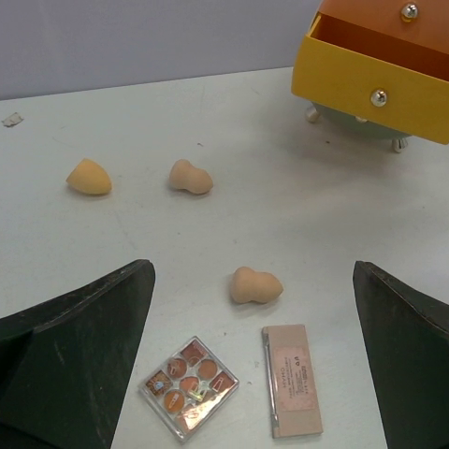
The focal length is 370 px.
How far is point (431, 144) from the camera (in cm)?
63.9
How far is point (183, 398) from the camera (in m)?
0.338
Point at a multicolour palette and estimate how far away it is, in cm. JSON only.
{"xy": [192, 383], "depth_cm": 34.7}
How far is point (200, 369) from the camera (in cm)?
35.6
